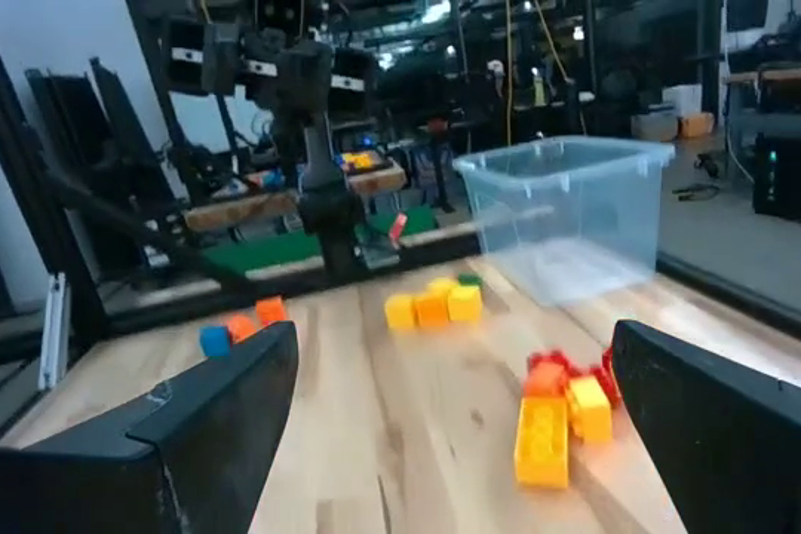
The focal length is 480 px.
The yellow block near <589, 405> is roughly 26 mm across.
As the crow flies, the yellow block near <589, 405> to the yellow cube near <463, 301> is 230 mm.
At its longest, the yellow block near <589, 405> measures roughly 45 mm.
